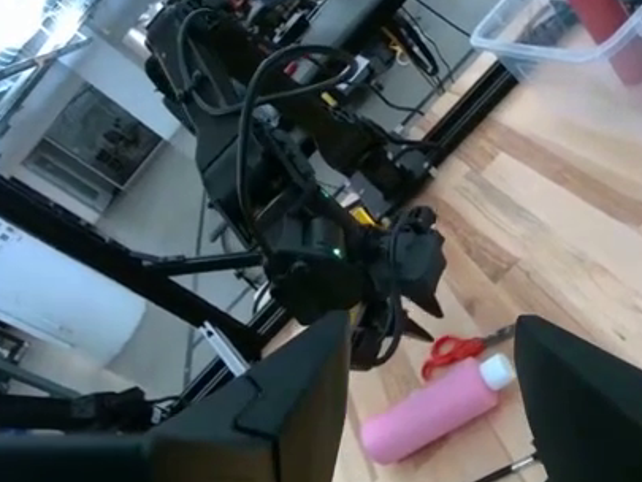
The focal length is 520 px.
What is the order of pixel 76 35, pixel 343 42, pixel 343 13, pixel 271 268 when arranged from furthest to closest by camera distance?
1. pixel 76 35
2. pixel 343 13
3. pixel 343 42
4. pixel 271 268

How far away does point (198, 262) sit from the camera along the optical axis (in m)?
0.804

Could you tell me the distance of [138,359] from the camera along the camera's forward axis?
399.7 cm

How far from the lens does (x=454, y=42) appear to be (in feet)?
10.696

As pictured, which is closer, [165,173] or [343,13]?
[343,13]

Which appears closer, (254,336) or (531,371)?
(531,371)

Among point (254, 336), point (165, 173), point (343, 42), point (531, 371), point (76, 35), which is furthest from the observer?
point (165, 173)

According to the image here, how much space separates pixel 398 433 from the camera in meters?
0.482

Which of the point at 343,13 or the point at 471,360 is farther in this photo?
the point at 343,13

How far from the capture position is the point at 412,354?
1.937 feet

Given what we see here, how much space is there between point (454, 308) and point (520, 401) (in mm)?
157

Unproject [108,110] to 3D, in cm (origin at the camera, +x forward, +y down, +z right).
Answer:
(526.8, -126.2, -202.3)

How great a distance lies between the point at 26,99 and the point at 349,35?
186.41 inches

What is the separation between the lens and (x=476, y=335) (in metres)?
0.531

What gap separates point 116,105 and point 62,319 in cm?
224.0

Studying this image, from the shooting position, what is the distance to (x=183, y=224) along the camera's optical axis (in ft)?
15.497

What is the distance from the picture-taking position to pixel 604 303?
0.433 meters

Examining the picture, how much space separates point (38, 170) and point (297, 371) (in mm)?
5730

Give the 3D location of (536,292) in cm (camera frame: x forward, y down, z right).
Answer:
(50.1, 5.2, 22.0)

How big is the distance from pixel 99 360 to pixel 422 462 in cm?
411.2

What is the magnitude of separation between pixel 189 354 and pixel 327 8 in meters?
2.485

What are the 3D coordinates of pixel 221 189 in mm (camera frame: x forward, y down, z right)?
(424, -41, -78)

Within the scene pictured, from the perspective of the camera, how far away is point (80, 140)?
17.184ft
